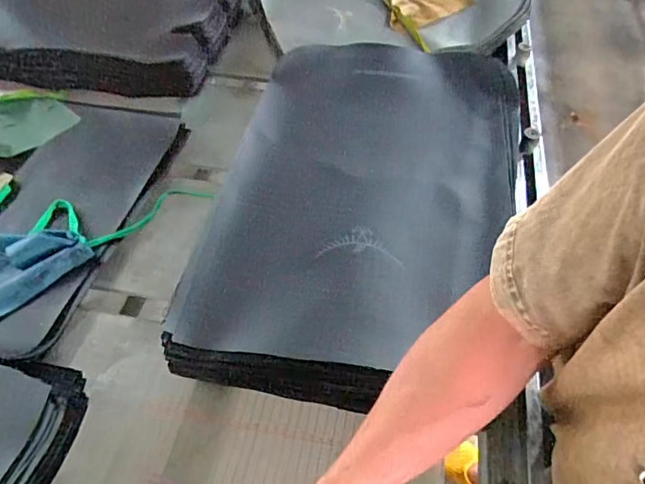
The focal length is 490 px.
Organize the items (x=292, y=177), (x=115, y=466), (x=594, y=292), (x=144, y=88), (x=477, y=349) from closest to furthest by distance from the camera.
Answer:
(x=594, y=292), (x=477, y=349), (x=115, y=466), (x=292, y=177), (x=144, y=88)

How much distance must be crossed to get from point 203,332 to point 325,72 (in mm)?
414

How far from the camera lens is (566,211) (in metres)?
0.292

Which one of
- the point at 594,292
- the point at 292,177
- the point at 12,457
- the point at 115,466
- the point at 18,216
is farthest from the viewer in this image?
the point at 18,216

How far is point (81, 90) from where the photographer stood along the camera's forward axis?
82.5 centimetres

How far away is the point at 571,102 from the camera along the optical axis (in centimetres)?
161.0

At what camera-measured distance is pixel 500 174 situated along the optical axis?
1.819 ft

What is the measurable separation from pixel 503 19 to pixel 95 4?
88.7cm

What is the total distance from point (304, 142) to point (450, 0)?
473 millimetres

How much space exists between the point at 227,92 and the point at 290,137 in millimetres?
260

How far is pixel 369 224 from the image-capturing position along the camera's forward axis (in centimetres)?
52.1

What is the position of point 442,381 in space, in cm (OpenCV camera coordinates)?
(8.4, 9.7, 33.9)

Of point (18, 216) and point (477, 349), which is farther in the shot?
point (18, 216)

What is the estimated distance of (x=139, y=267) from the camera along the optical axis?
0.621 meters

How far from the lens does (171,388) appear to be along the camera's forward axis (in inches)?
20.81

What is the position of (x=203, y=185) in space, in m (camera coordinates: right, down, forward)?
(-0.170, -0.083, 0.708)

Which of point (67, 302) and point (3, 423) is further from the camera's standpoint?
point (67, 302)

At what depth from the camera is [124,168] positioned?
73.9 cm

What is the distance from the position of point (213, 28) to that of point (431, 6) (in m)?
0.397

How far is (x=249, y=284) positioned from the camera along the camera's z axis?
0.488m

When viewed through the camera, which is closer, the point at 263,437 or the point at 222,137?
the point at 263,437

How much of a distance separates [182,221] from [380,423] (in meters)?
0.419

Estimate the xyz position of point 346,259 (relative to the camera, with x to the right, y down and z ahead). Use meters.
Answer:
(0.026, 0.017, 0.502)
